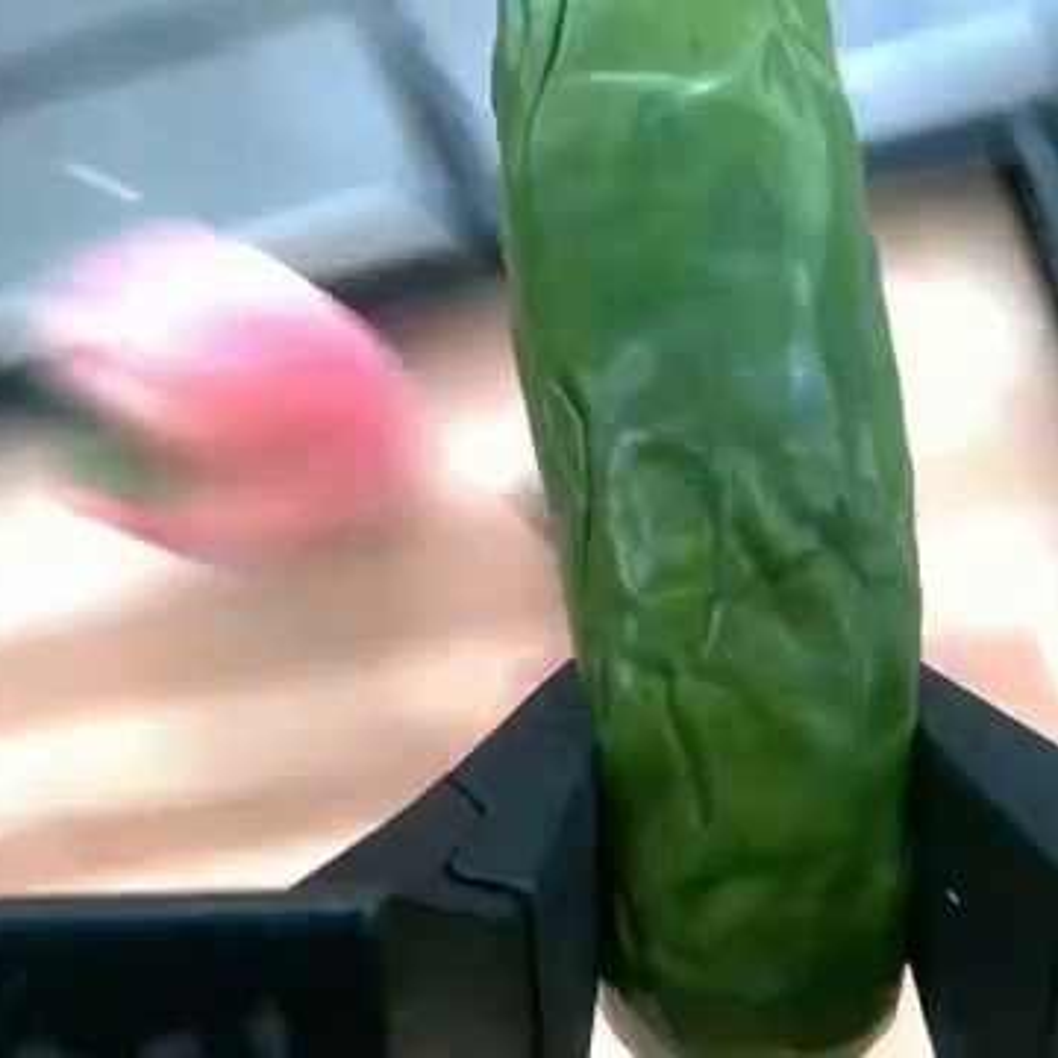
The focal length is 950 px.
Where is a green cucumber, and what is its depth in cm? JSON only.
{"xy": [712, 442], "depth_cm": 7.6}
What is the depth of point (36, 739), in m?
0.280
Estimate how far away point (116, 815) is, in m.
0.266
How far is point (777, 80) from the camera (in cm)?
7.7
